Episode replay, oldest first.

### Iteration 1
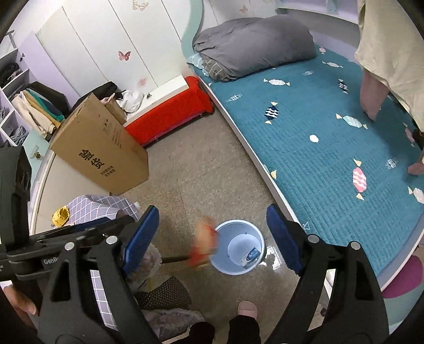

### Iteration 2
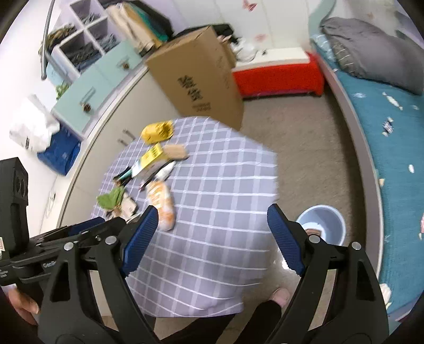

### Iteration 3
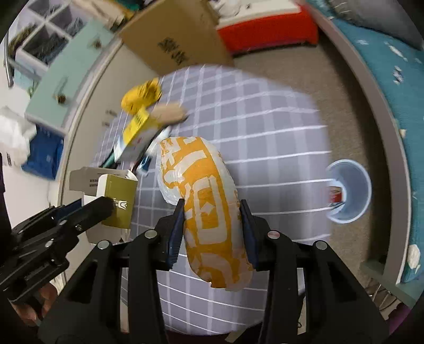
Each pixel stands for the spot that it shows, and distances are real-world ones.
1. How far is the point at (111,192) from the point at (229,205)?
Looks like 10.0 centimetres.
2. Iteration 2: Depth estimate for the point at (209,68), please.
Roughly 89.8 centimetres.
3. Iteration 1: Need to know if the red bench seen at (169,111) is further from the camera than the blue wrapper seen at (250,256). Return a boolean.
True
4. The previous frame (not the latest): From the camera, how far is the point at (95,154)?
That's 67.1 centimetres.
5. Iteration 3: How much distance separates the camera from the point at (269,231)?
The camera is 8.0 centimetres from the point at (269,231).
